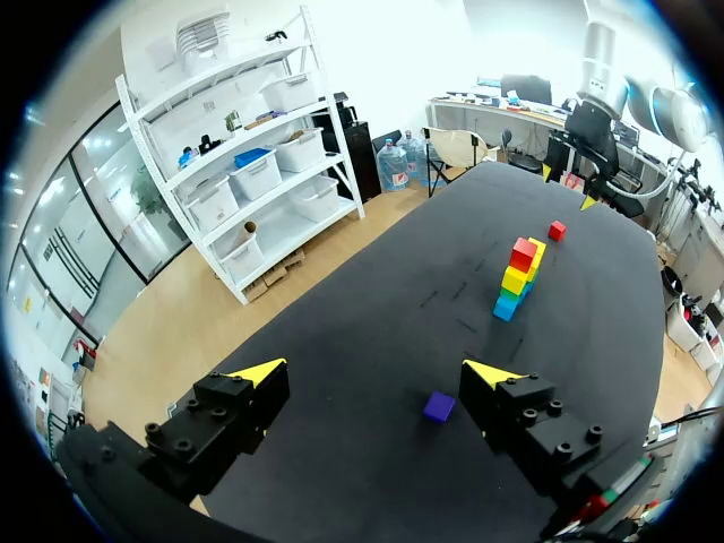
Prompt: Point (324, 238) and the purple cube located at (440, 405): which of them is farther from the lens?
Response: Point (324, 238)

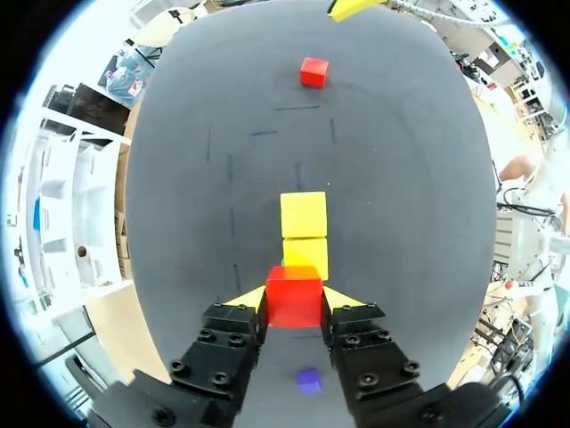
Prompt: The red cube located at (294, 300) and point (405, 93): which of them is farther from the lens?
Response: Point (405, 93)

